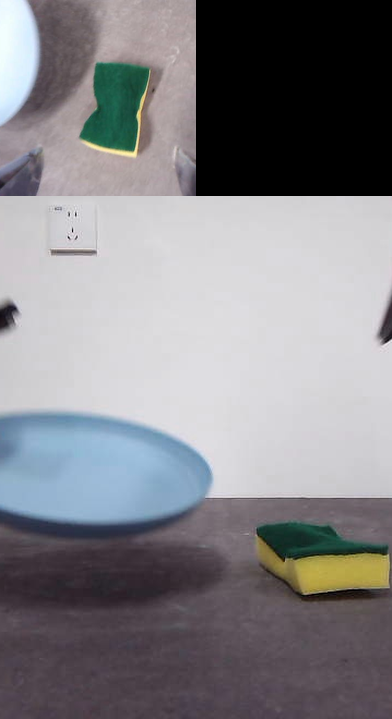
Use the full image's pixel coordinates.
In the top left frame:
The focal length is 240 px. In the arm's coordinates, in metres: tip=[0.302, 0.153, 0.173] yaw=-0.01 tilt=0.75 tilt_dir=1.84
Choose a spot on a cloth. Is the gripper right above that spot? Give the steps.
Cloth: pixel (115, 108)
Spot straight below the gripper: (144, 175)
Offset right in the picture ≈ -0.024 m
Offset up in the picture ≈ 0.069 m
Picture right, in the arm's axes = (cos(yaw), sin(yaw)) = (cos(-0.01), sin(-0.01)) = (1.000, -0.010)
Picture up, in the arm's axes = (-sin(yaw), cos(yaw)) = (0.010, 1.000)
Move = offset right × picture right + offset up × picture up = -0.024 × (1.000, -0.010) + 0.069 × (0.010, 1.000) = (-0.023, 0.069) m
Target = tip + move = (0.302, 0.153) + (-0.023, 0.069) = (0.279, 0.222) m
Distance to move = √((-0.023)² + 0.069²) = 0.073 m
Lined up (within 0.02 m)? 0.073 ≥ 0.02, so no
